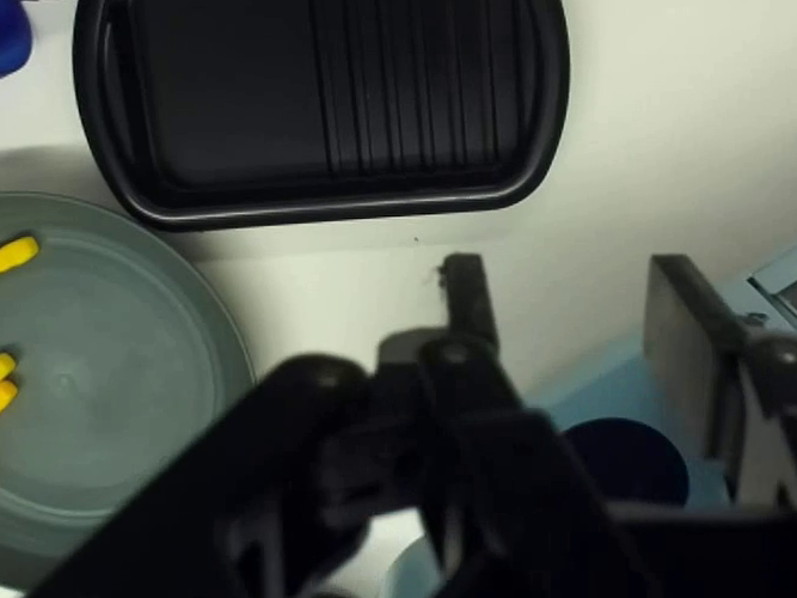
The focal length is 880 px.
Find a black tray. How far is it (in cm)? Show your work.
Position in the image: (320, 63)
Endpoints: (76, 89), (566, 52)
Size in the image = sqrt((566 - 76)**2 + (89 - 52)**2) = 491 px
Actual size ~ 26.4 cm
Distance = focal length * actual size / size in the image = 880 * 26.4 / 491 = 47.3 cm
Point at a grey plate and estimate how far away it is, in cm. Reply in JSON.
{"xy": [108, 318], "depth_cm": 53.8}
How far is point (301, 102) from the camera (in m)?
0.500
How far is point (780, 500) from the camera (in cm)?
10.5
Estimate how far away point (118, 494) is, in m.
0.563
